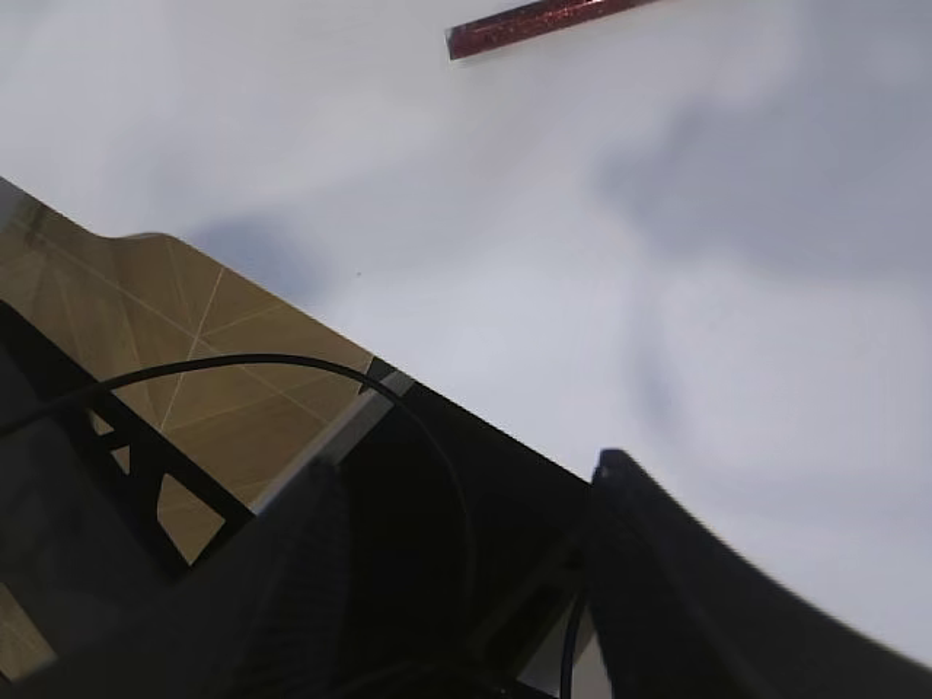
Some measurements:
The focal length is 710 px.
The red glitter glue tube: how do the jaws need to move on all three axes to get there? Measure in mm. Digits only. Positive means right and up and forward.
+37, +63, +253
